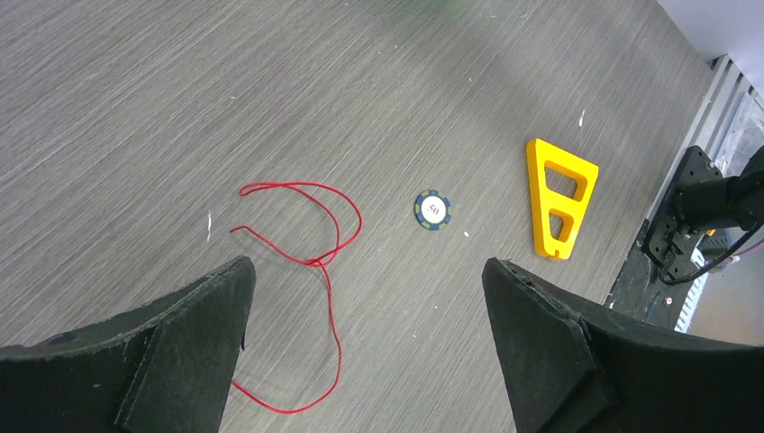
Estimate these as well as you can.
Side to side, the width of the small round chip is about 37 millimetres.
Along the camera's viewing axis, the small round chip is 386 millimetres out.
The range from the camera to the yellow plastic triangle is 435 millimetres.
